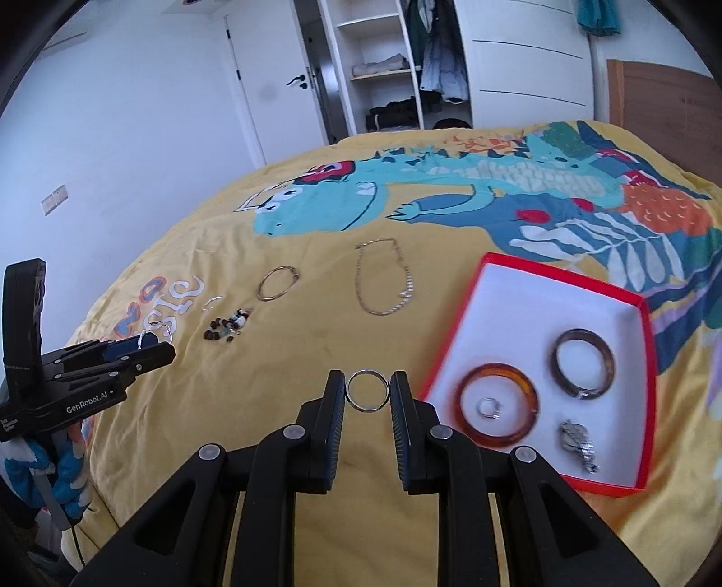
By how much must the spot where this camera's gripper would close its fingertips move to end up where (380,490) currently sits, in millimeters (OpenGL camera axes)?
(8, -97, -44)

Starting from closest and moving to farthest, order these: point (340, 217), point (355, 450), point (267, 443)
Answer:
1. point (267, 443)
2. point (355, 450)
3. point (340, 217)

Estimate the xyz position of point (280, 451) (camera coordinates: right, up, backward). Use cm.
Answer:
(-2.4, -3.8, -6.5)

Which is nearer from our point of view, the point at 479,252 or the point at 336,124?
the point at 479,252

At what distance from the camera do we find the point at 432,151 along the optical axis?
0.724m

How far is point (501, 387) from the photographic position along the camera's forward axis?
0.215 meters

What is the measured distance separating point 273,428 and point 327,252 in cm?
27.4

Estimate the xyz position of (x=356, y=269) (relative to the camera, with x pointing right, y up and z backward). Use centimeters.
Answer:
(-1.6, 5.3, -37.6)

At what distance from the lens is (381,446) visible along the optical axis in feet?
0.656

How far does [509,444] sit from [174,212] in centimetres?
204.3

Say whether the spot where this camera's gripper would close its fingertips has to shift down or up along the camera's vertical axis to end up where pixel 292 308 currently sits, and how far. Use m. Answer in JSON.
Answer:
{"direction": "up", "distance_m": 0.036}

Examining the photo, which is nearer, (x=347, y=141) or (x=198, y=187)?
(x=347, y=141)

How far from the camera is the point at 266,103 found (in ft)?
5.298

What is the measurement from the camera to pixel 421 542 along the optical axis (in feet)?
0.452

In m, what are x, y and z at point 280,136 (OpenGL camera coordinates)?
(-0.685, 1.344, -1.799)

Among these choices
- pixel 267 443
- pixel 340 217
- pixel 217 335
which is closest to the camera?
pixel 267 443

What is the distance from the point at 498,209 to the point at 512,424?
1.201ft

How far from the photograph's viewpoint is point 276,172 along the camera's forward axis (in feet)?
3.146

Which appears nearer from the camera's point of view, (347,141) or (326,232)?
(326,232)

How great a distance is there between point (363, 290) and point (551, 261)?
0.826 feet

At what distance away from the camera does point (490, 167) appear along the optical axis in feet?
1.865

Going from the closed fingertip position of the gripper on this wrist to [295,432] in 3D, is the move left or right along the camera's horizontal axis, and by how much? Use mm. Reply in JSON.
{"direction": "left", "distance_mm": 22}

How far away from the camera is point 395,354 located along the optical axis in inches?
10.42

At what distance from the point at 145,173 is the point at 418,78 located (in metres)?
1.704

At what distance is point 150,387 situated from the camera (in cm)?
28.0

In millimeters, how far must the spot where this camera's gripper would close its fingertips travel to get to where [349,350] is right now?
152

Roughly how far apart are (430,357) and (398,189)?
1.365ft
